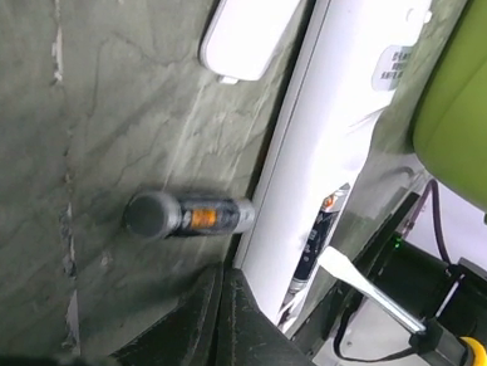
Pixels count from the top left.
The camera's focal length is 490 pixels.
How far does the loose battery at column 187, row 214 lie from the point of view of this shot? It's 9.9 cm away.
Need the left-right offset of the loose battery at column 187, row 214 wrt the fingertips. 0.6 cm to the left or so.
